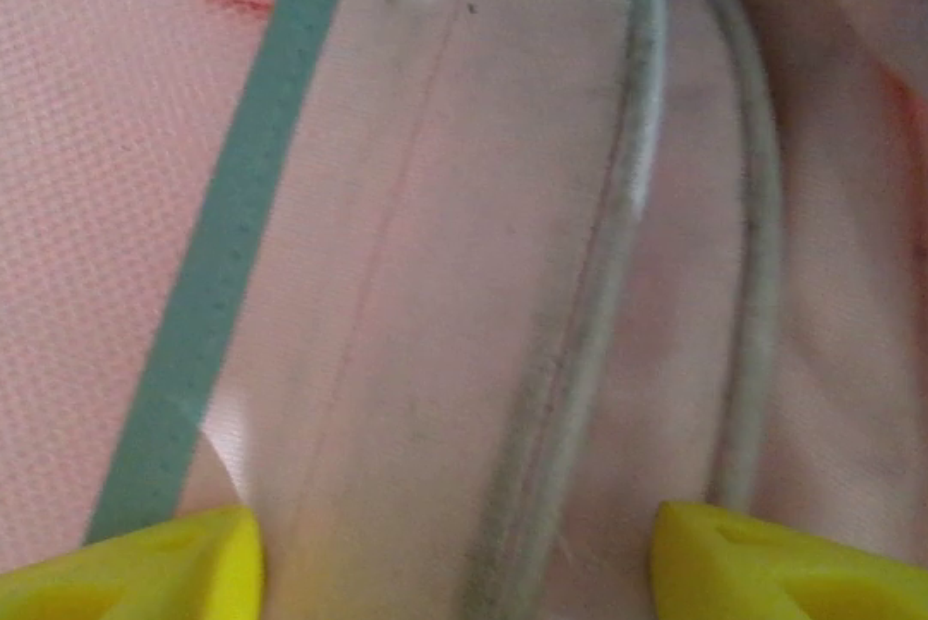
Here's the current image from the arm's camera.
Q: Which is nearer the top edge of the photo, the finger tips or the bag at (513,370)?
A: The bag at (513,370)
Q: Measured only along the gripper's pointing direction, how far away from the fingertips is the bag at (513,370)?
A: 0.011 m
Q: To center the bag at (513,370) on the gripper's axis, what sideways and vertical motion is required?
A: Right 0.009 m / up 0.021 m
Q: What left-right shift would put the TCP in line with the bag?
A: Right 0.009 m
